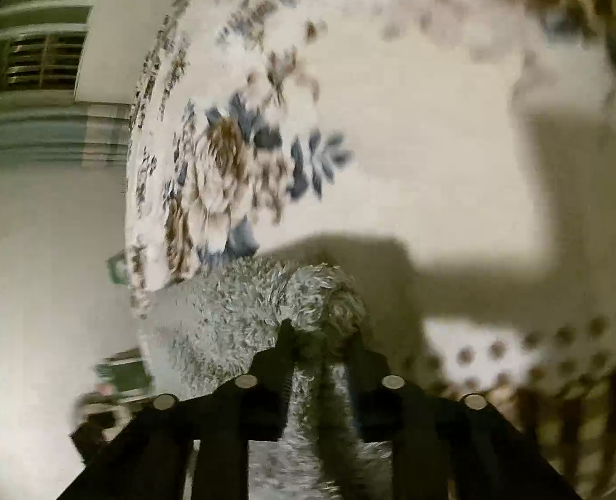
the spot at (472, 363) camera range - 0.127 m
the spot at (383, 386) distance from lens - 0.074 m
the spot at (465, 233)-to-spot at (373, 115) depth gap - 0.040 m
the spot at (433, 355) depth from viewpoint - 0.143 m
